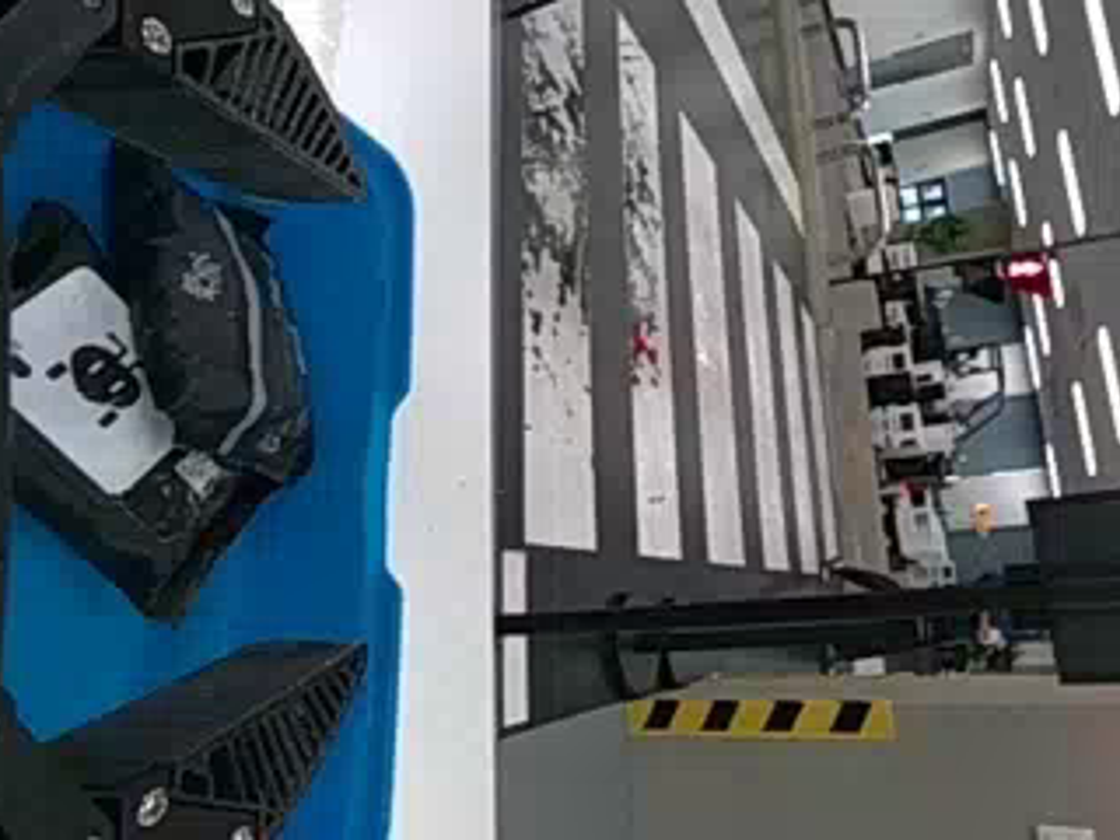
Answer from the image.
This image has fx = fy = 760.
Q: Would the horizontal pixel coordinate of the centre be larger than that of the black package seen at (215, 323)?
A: yes
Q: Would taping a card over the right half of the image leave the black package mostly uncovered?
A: yes
